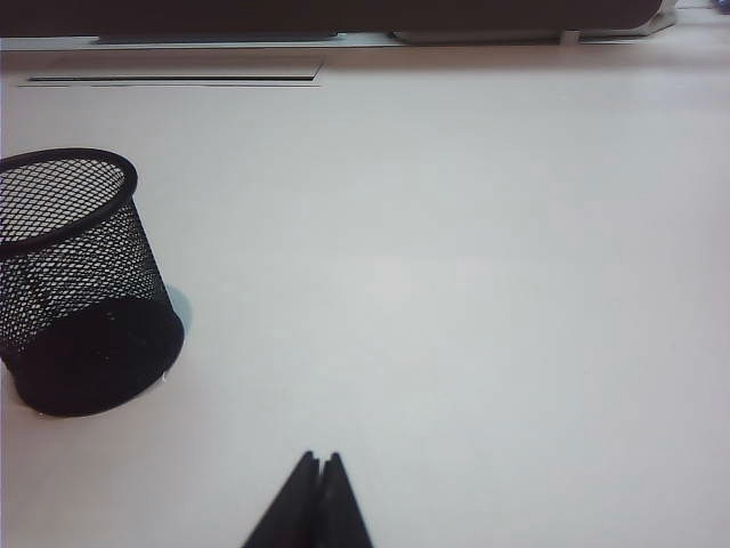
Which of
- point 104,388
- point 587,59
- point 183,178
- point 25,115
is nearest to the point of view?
point 104,388

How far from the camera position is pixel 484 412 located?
24.5 cm

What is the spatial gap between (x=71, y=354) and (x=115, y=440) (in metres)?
0.046

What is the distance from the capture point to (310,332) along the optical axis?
0.951ft

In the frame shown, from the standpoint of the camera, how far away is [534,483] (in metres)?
0.217

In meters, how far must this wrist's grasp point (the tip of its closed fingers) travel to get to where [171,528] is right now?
0.147

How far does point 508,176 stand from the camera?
423 millimetres

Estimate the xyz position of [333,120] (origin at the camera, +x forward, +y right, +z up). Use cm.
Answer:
(52.7, -3.8, 15.4)

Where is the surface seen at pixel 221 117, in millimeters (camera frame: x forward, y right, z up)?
(546, -157, 163)

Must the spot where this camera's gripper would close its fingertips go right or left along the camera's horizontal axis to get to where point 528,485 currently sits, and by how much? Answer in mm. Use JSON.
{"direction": "right", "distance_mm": 74}

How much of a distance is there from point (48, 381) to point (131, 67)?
57.0cm

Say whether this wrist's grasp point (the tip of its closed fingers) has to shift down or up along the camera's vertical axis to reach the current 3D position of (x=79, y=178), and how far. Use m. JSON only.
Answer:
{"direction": "up", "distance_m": 0.083}

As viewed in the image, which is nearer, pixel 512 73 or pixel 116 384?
pixel 116 384

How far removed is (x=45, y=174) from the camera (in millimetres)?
255

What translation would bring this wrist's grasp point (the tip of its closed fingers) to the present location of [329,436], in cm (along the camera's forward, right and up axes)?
(14.1, -1.0, -3.8)

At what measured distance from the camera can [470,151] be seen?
0.461 metres

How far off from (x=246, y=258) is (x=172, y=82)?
397 millimetres

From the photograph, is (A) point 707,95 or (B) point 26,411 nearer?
(B) point 26,411

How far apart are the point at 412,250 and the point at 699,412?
0.182 meters

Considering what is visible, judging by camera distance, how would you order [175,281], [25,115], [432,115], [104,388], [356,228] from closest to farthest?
[104,388] < [175,281] < [356,228] < [432,115] < [25,115]

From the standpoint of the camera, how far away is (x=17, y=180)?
0.252m

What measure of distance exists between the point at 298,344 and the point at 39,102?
1.725 ft

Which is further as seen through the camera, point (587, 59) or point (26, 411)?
point (587, 59)

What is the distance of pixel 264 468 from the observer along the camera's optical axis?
0.742ft

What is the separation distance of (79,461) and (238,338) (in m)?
0.093

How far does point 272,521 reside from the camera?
0.081 metres

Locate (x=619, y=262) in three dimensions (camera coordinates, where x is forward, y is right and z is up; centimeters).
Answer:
(32.9, 15.7, 0.7)
